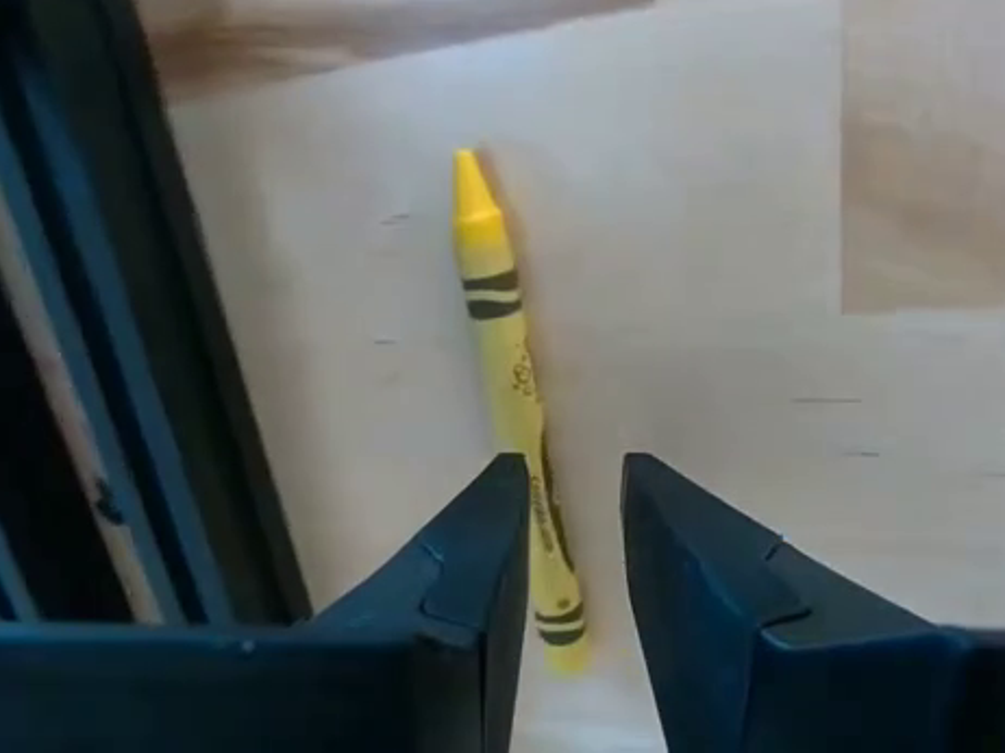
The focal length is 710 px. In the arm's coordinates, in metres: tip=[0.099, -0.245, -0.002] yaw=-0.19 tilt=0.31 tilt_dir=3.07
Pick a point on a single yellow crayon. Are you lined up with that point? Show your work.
Single yellow crayon: pixel (518, 436)
Spot straight below the gripper: (601, 448)
Gap right in the picture ≈ -0.014 m
Gap up in the picture ≈ 0.002 m
Picture right, in the arm's axes = (cos(yaw), sin(yaw)) = (cos(-0.19), sin(-0.19)) = (0.982, -0.189)
Picture up, in the arm's axes = (-sin(yaw), cos(yaw)) = (0.189, 0.982)
Move = gap right · picture right + gap up · picture up = -0.014 · (0.982, -0.189) + 0.002 · (0.189, 0.982) = (-0.013, 0.005) m
Target = tip + move = (0.099, -0.245) + (-0.013, 0.005) = (0.086, -0.240) m
Length of the move = √((-0.013)² + 0.005²) = 0.014 m
Lined up (within 0.02 m)? 0.014 < 0.02, so yes
